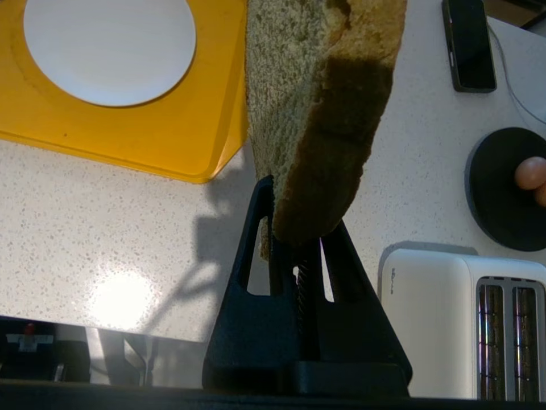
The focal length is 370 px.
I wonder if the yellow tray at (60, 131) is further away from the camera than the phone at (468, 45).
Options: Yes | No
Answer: No
